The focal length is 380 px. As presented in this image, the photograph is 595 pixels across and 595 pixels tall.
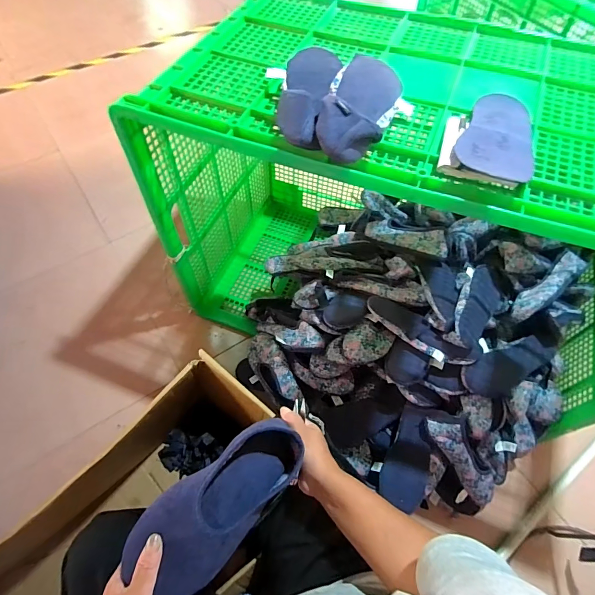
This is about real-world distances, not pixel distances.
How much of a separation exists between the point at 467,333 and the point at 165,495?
638 mm

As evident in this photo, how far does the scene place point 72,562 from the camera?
18.58 inches

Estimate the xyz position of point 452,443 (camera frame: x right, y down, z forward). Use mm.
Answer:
(340, 322, 818)

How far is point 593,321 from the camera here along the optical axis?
0.925 meters

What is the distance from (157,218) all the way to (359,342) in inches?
20.61

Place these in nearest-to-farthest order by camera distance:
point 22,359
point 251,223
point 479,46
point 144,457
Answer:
1. point 479,46
2. point 144,457
3. point 22,359
4. point 251,223

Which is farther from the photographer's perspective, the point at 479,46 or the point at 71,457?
the point at 71,457

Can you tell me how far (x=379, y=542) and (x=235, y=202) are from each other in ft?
3.097

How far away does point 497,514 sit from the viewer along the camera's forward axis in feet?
2.875

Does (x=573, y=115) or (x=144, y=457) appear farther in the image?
(x=144, y=457)

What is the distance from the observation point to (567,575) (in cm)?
82.3

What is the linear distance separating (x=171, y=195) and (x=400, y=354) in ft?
2.033

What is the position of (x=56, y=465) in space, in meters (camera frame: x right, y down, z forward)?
(-0.627, 0.439, 0.944)

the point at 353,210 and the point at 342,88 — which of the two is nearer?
the point at 342,88

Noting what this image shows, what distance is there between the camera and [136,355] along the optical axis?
1.127 metres

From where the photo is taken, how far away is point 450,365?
85.5cm

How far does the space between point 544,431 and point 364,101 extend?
82.6 cm

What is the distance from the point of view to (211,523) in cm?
43.9

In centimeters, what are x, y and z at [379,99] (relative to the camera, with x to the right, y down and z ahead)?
(12.2, -29.7, 59.5)

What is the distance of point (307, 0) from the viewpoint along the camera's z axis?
884 mm

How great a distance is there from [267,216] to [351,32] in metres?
0.652

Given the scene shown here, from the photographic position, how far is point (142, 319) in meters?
1.173

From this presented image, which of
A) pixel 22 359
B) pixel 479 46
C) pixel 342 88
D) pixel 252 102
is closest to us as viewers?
pixel 342 88
